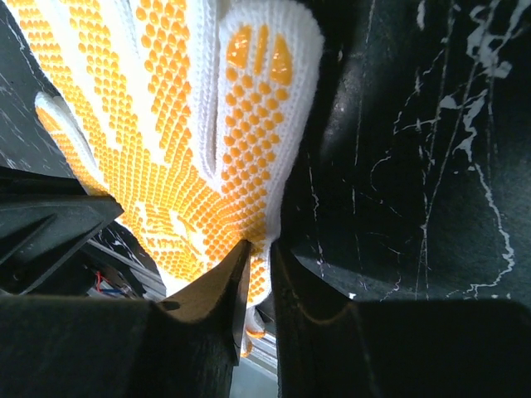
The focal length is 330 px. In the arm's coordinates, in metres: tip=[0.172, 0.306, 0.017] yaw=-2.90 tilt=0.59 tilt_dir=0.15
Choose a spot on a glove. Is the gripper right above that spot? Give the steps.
Glove: at (179, 115)
Where the gripper would land: (260, 245)
Error right in the picture ≈ -0.022 m
Error up in the picture ≈ 0.066 m
Picture right, in the arm's axes = (cos(yaw), sin(yaw)) = (cos(-2.90), sin(-2.90)) = (-0.971, -0.239)
Picture up, in the arm's axes = (-sin(yaw), cos(yaw)) = (0.239, -0.971)
Move = error right · picture right + error up · picture up = -0.022 · (-0.971, -0.239) + 0.066 · (0.239, -0.971) = (0.037, -0.059) m
Goal = tip + move = (0.172, 0.306) + (0.037, -0.059) = (0.209, 0.247) m
Length of the move = √(0.037² + (-0.059)²) = 0.070 m
Lined up (within 0.02 m)? 0.070 ≥ 0.02, so no
